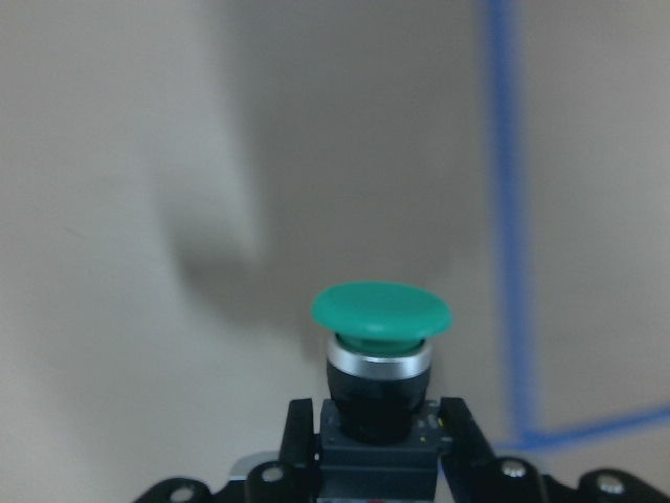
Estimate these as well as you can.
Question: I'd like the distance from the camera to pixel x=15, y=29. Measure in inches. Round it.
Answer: Maybe 8 inches.

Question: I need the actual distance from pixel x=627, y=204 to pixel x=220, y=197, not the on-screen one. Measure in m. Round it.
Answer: About 0.19 meters apart.

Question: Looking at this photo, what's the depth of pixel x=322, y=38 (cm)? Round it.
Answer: It's roughly 20 centimeters from the lens.

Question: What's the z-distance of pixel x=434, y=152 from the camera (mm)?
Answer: Maybe 219 millimeters.

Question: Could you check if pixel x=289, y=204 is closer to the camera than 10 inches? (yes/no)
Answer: yes

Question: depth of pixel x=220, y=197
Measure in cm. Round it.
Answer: 21 centimeters from the camera.

